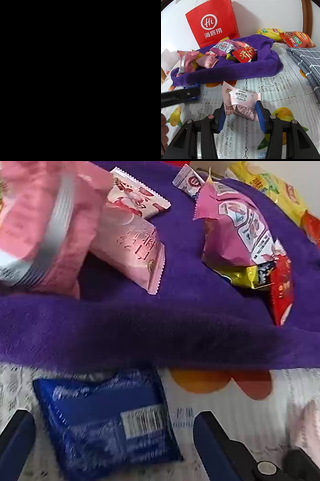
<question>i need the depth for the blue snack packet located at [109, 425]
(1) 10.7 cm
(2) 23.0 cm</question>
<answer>(1)</answer>
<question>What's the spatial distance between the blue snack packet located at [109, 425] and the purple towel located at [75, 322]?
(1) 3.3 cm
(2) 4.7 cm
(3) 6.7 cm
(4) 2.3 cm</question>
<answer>(2)</answer>
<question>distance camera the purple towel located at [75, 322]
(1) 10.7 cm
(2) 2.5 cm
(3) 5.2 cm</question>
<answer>(1)</answer>
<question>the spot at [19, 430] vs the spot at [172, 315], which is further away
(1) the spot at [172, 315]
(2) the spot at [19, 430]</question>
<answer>(1)</answer>
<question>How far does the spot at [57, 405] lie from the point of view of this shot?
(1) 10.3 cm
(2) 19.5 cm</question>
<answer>(1)</answer>
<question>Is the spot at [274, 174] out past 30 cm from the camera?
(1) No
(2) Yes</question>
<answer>(2)</answer>
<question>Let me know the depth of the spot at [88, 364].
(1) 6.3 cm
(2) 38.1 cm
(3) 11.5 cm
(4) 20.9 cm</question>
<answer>(3)</answer>
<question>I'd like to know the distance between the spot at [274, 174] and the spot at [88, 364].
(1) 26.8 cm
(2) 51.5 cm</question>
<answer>(2)</answer>
